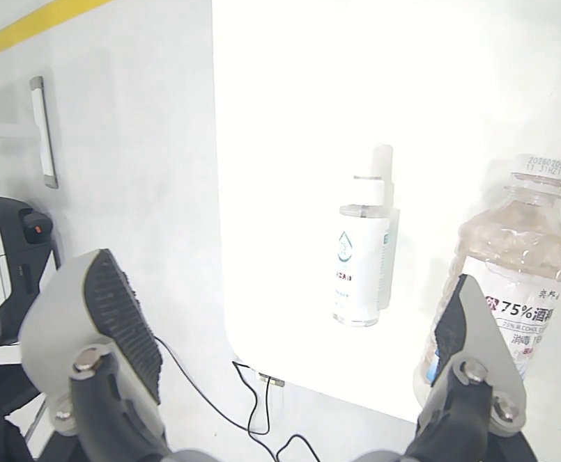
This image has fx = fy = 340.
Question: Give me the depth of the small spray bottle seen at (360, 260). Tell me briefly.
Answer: Estimated at 25.0 cm.

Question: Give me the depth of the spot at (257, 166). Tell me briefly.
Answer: Estimated at 32.2 cm.

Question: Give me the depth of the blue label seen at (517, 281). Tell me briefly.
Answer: Estimated at 18.0 cm.

